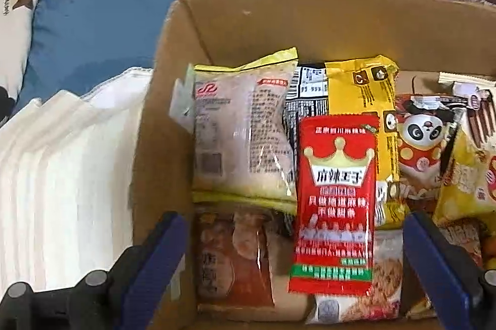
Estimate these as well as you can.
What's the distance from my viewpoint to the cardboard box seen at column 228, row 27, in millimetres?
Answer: 228 millimetres.
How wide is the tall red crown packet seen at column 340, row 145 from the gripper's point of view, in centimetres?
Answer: 5.3 centimetres.
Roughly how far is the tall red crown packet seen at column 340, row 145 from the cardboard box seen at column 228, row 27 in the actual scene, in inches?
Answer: 4.9 inches.
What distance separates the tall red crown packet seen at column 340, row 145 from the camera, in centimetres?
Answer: 21.9 centimetres.
